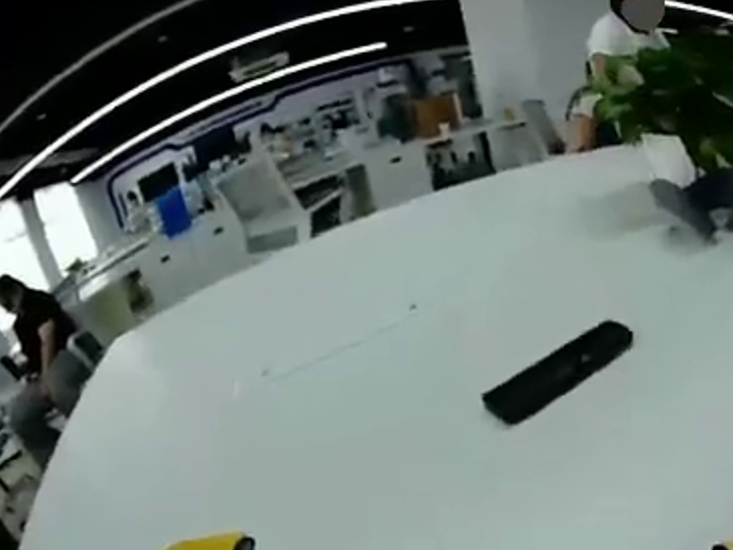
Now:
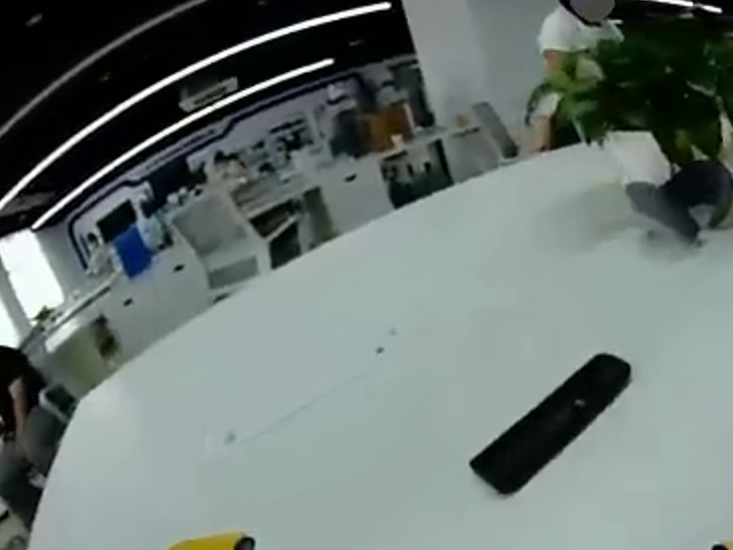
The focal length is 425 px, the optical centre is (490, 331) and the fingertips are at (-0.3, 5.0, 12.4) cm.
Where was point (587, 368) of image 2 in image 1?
[593, 331]
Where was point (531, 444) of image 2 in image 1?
[537, 387]
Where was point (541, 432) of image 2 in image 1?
[547, 378]
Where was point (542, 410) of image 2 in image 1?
[550, 361]
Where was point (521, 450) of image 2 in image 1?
[528, 391]
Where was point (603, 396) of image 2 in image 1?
[606, 354]
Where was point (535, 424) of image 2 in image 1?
[542, 372]
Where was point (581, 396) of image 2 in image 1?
[586, 352]
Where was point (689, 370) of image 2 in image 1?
[687, 343]
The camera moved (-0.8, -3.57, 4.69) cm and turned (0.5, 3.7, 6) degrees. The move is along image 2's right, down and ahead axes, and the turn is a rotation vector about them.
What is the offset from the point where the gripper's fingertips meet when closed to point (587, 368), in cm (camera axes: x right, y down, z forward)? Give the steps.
In image 1: (593, 331)
Lens distortion: small
Corrected for the turn = (593, 331) rotated by (-0.5, -3.7, -6) degrees = (564, 325)
Parallax in y = 325 - 368 = -43 px
Pixels from centre = 325 - 331 = -6 px
Depth = (focal length × move down - pixels from centre × move ahead) / parallax = (425 × (-3.57) - (-6) × 4.69) / (-43) = (-1517.25 - (-28.14)) / (-43) = -1489.11 / (-43) = 34.6 cm
Right of the camera ≈ 8.1 cm
Down from the camera ≈ 3.1 cm
From the fingertips = (right, down, depth) - fingertips = (8.1, 3.1, 34.6) - (-0.3, 5.0, 12.4) = (8.4, -1.9, 22.2) cm
Would closing now pinch that exact spot? no
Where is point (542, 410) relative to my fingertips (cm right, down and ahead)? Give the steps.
In image 1: (550, 361)
Lens distortion: small
Corrected for the turn = (550, 361) rotated by (-0.5, -3.7, -6) degrees = (525, 360)
Parallax in y = 360 - 410 = -50 px
Pixels from centre = 360 - 331 = 29 px
Depth = (focal length × move down - pixels from centre × move ahead) / parallax = (425 × (-3.57) - 29 × 4.69) / (-50) = (-1517.25 - 136.01) / (-50) = -1653.26 / (-50) = 33.1 cm
Right of the camera ≈ 4.2 cm
Down from the camera ≈ 6.3 cm
From the fingertips = (right, down, depth) - fingertips = (4.2, 6.3, 33.1) - (-0.3, 5.0, 12.4) = (4.5, 1.3, 20.7) cm
Would closing now pinch that exact spot? no
